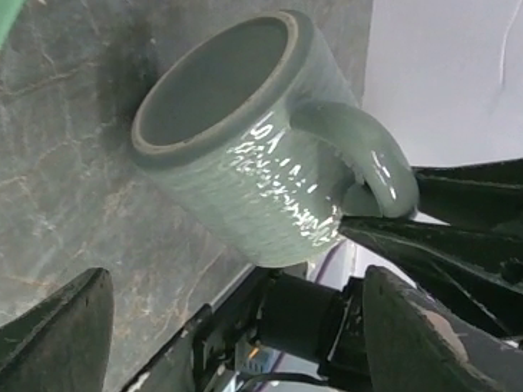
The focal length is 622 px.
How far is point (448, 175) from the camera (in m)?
0.239
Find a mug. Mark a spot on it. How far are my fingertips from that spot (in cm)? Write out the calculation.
Where the fingertips would meet: at (235, 279), depth ≈ 14.9 cm
Mug: at (242, 143), depth ≈ 23.7 cm
Forward = object depth - fingertip depth = 23.7 - 14.9 = 8.8 cm
Right of the fingertips ≈ 0.2 cm
Down from the fingertips ≈ -4.1 cm
Distance = sqrt(forward^2 + right^2 + down^2) = sqrt(8.8^2 + 0.2^2 + (-4.1)^2) = 9.7 cm
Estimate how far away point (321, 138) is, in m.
0.232
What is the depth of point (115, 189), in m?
0.310
